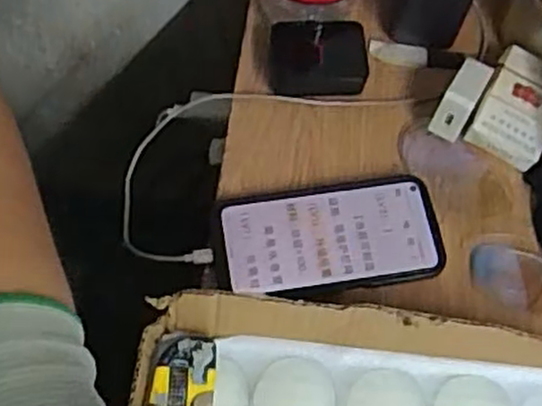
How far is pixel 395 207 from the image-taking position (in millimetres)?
541

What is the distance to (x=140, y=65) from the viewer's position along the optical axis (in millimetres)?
891

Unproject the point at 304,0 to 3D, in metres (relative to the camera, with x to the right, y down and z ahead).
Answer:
(0.026, -0.162, 0.575)

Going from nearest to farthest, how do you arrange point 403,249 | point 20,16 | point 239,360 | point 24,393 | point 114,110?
point 24,393
point 239,360
point 403,249
point 20,16
point 114,110

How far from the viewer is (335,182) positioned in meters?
0.565

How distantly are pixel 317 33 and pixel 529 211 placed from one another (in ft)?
0.716

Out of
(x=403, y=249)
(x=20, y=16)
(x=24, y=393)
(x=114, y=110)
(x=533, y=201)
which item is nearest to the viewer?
(x=24, y=393)

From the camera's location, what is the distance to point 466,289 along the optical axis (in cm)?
52.9

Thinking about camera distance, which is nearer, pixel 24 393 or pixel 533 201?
pixel 24 393

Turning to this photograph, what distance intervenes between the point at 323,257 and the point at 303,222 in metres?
0.031

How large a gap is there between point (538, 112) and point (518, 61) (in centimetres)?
4.8

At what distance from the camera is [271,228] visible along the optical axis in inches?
20.82

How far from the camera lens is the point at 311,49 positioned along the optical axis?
585 millimetres

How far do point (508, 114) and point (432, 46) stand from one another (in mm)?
97

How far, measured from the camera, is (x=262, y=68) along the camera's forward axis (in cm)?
59.9

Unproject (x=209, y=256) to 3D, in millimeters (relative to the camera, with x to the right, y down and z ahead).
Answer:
(-45, 39, 522)

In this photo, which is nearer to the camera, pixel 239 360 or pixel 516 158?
pixel 239 360

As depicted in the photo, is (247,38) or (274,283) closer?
(274,283)

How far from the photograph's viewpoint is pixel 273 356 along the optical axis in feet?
1.575

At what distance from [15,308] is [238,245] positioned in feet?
0.986

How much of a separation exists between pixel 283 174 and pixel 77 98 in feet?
1.616

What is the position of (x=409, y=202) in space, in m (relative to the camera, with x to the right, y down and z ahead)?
(0.105, 0.000, 0.544)

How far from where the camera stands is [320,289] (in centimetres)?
51.4
